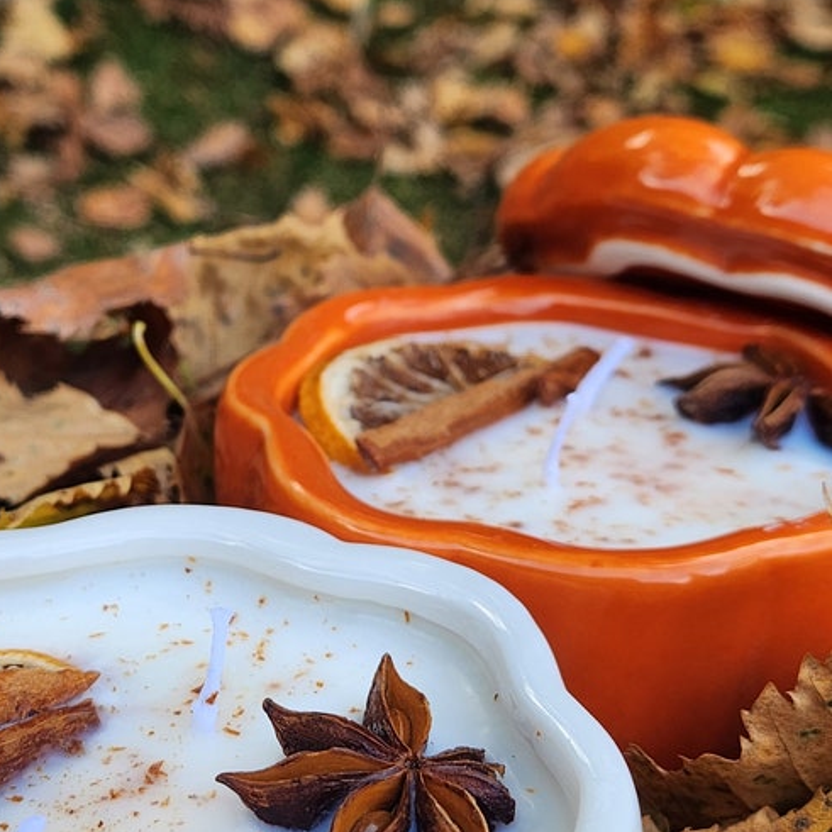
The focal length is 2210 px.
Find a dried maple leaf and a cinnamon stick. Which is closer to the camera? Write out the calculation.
Dried maple leaf: at (231, 282), depth ≈ 37.1 cm
Cinnamon stick: at (466, 410), depth ≈ 30.0 cm
Compare the depths: 30.0 < 37.1
Closer to the camera: cinnamon stick
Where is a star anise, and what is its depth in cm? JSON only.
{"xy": [383, 790], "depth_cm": 23.6}
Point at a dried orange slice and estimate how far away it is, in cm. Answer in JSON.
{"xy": [388, 387], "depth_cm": 31.0}
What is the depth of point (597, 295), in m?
0.328
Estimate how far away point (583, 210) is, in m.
0.326
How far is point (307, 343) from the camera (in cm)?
31.6
